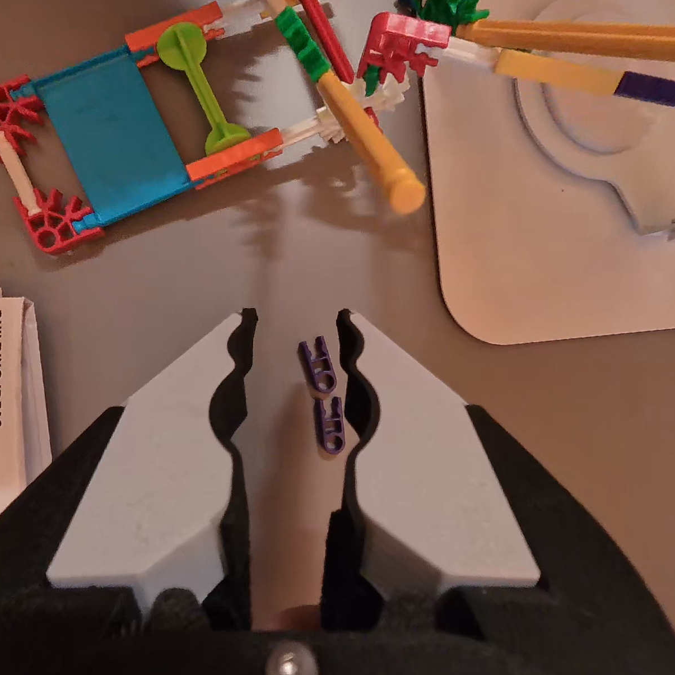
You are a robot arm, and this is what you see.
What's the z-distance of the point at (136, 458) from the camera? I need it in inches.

3.0 inches

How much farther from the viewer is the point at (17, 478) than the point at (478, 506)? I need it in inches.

2.6 inches

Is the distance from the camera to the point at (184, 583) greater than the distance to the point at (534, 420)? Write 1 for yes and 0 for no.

0

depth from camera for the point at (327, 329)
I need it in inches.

7.6 inches

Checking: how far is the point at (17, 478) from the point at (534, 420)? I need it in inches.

8.4 inches

